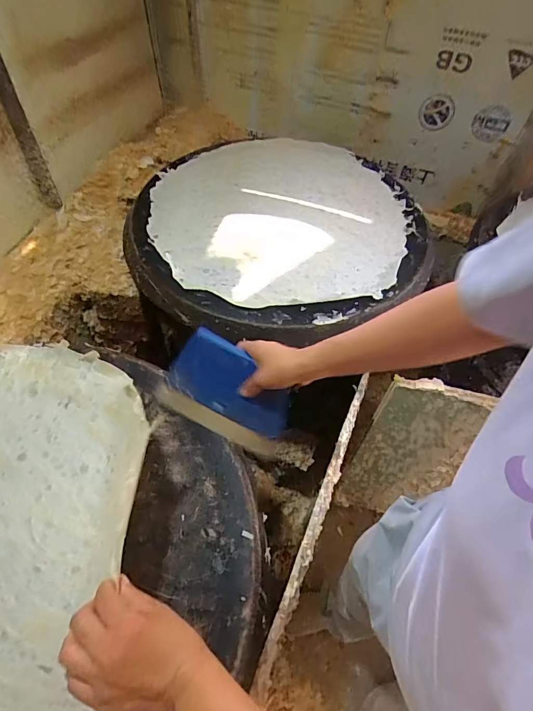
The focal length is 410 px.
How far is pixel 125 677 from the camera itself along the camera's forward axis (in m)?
0.298

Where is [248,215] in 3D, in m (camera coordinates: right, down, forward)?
(-0.035, -0.271, 0.798)

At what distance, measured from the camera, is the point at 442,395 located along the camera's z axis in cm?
74.3

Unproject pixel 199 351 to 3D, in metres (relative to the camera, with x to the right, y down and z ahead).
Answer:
(-0.091, -0.006, 0.554)

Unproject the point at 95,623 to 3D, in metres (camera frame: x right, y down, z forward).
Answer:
(-0.133, 0.209, 0.319)

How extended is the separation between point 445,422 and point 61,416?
67.3 centimetres

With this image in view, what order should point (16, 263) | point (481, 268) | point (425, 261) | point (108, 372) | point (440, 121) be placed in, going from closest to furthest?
point (481, 268), point (108, 372), point (425, 261), point (16, 263), point (440, 121)

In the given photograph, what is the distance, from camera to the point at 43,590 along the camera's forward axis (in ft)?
1.484

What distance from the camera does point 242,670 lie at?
430 millimetres

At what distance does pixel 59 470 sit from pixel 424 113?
1128 mm

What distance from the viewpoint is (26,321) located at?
0.819 meters

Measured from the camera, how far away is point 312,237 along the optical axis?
781 millimetres

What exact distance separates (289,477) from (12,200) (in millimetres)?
957

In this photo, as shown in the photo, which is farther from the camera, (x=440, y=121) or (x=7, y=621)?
(x=440, y=121)

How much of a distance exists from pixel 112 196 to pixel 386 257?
0.672 metres

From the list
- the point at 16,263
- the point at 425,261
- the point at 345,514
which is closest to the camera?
the point at 425,261

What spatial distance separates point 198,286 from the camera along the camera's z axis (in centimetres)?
70.9

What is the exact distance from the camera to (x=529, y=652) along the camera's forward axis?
7.88 inches

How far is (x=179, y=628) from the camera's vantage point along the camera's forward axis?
337 mm

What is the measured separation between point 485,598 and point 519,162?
1239mm

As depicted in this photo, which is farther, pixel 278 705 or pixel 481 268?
pixel 278 705

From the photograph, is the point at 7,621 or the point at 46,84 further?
the point at 46,84

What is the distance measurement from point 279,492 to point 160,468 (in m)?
0.729
